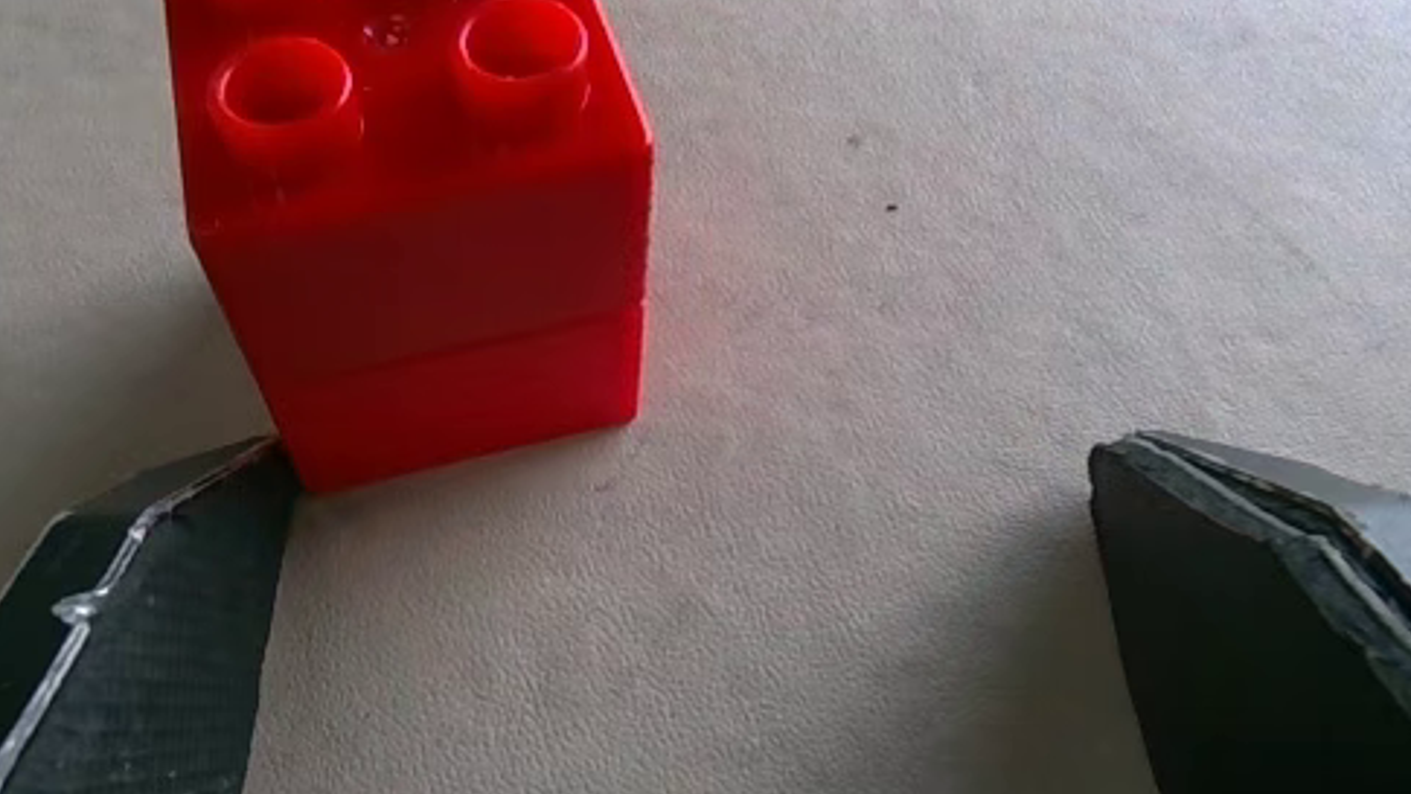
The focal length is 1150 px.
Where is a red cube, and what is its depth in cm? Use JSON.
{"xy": [417, 141], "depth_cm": 7.9}
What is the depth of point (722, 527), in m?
0.101
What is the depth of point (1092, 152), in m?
0.124
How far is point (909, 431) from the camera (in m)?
0.106
